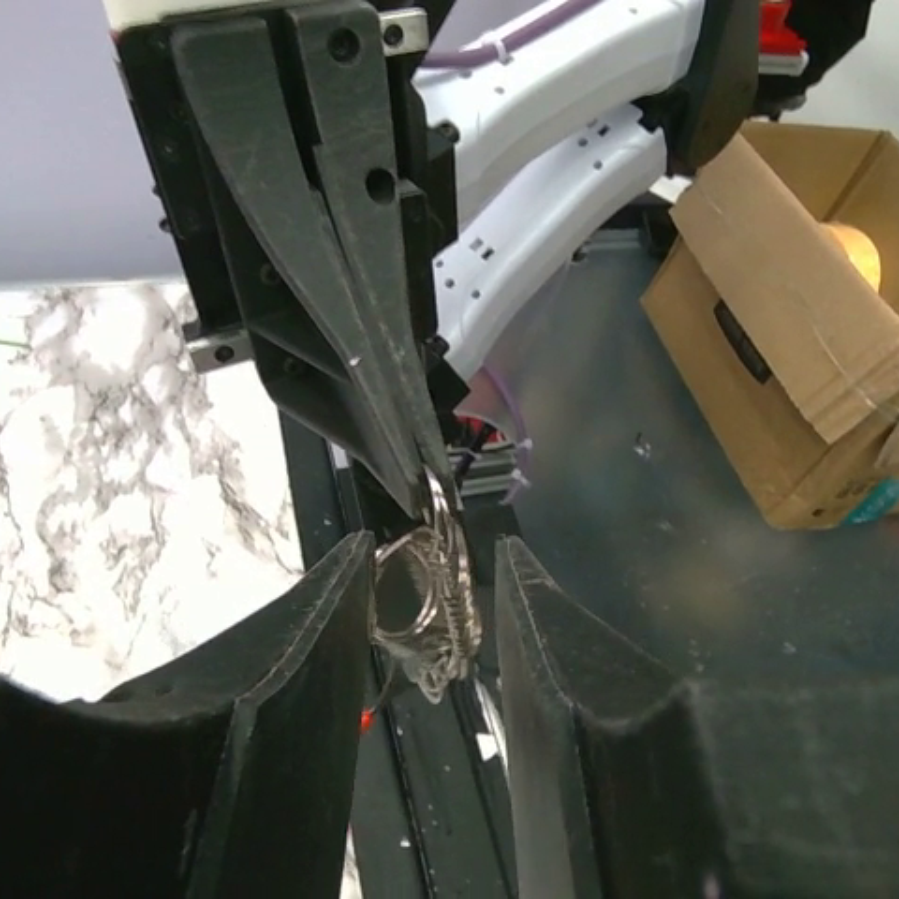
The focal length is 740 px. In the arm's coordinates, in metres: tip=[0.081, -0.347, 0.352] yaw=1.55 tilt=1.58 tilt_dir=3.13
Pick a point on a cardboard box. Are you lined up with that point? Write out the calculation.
Cardboard box: pixel (847, 397)
Where the gripper would land if it went straight down: (369, 885)
Gap right in the image: about 0.287 m
Gap up in the image: about 0.263 m
Image right, in the arm's axes = (cos(yaw), sin(yaw)) = (cos(1.55), sin(1.55)) = (0.021, 1.000)
Image up, in the arm's axes = (-sin(yaw), cos(yaw)) = (-1.000, 0.021)
Move = gap right * image right + gap up * image up = 0.287 * (0.021, 1.000) + 0.263 * (-1.000, 0.021) = (-0.257, 0.293) m
Target = tip + move = (0.081, -0.347) + (-0.257, 0.293) = (-0.176, -0.054) m
Distance to move = sqrt((-0.257)^2 + 0.293^2) = 0.390 m
Lined up (within 0.02 m)? 0.390 >= 0.02, so no
